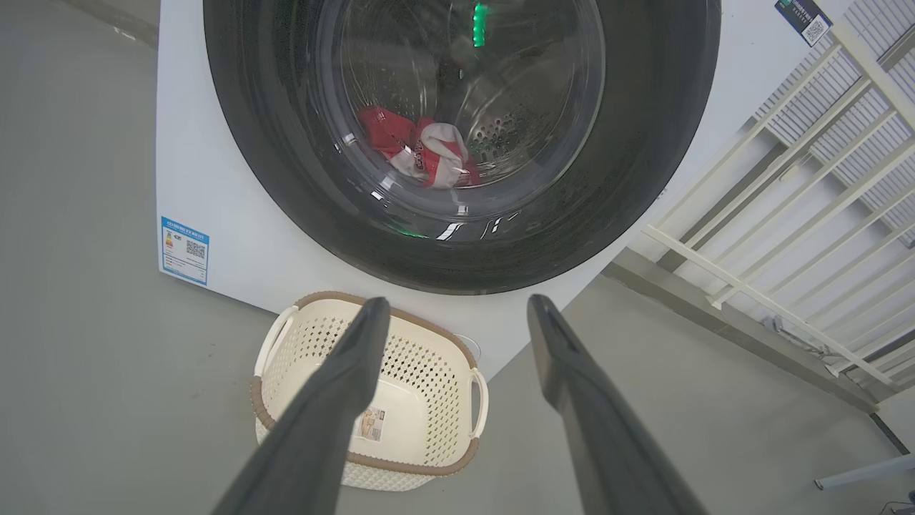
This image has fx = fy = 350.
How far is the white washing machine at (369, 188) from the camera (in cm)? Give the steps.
Real size ≈ 66.8 cm
Edges: (156, 188), (683, 188)
Size in the image = 683 - 156 = 527 px
Distance from the camera = focal length × real size / size in the image = 350 × 66.8 / 527 = 44.4 cm
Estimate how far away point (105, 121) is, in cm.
71.7
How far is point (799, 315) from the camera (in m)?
1.713
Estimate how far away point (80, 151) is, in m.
0.636
